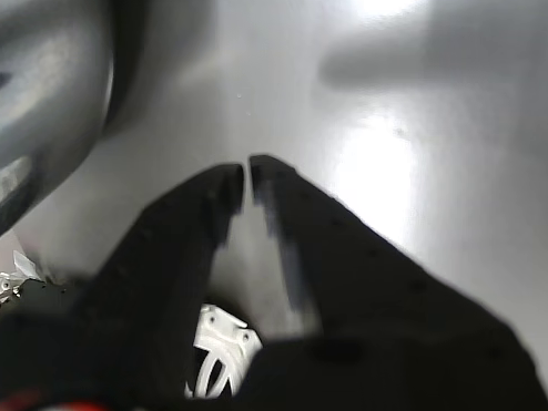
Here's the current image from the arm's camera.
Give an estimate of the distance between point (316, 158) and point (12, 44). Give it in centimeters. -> around 10.3 cm
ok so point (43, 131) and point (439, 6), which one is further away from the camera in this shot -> point (43, 131)
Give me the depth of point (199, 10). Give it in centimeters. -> around 14.1 cm
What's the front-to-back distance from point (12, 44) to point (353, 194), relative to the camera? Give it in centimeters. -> around 4.1 cm
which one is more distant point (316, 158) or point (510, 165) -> point (316, 158)
